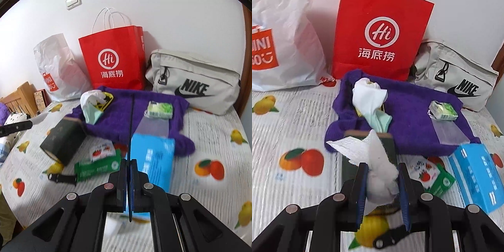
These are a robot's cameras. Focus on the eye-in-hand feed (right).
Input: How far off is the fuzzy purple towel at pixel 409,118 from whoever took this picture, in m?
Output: Approx. 0.376 m
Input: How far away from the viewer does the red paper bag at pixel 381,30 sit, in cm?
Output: Approx. 33.0 cm
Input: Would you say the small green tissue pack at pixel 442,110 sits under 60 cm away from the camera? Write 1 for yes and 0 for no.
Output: 1
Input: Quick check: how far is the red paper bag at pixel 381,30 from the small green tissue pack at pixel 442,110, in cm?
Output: Approx. 26.1 cm
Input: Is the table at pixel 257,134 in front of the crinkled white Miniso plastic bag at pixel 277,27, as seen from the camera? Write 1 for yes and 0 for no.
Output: 0
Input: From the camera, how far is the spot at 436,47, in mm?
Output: Approx. 395 mm
